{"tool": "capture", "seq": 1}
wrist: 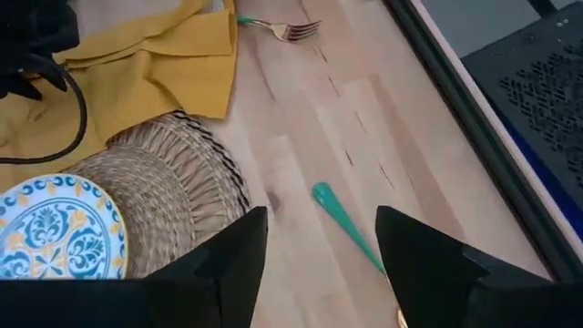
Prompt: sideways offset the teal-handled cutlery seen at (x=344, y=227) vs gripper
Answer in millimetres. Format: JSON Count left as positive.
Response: {"left_mm": -45}

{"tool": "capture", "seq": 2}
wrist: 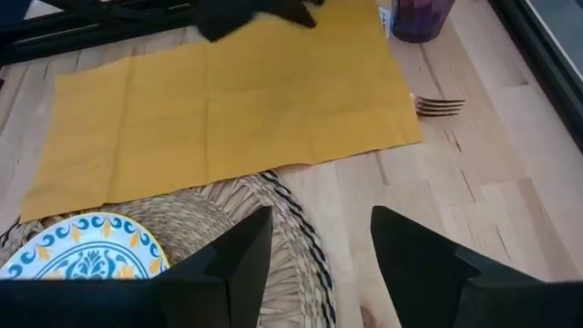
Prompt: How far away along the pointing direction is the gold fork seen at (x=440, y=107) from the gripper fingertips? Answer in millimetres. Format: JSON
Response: {"estimate_mm": 223}

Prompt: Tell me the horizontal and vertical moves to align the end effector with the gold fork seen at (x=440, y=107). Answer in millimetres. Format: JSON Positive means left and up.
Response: {"left_mm": -149, "up_mm": 3}

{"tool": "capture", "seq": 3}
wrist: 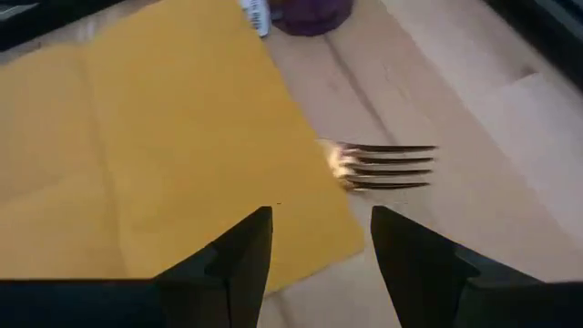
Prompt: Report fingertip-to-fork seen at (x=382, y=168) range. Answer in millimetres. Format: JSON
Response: {"estimate_mm": 62}

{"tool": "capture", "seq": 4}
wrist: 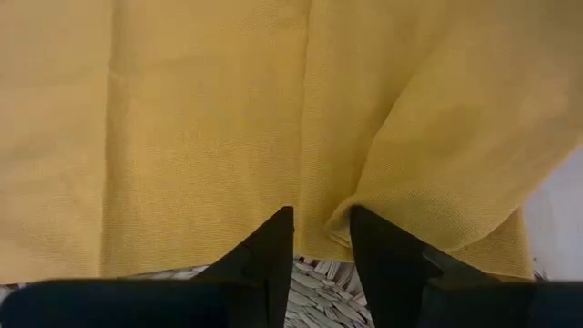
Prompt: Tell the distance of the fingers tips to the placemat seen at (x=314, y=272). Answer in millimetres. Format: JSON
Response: {"estimate_mm": 36}

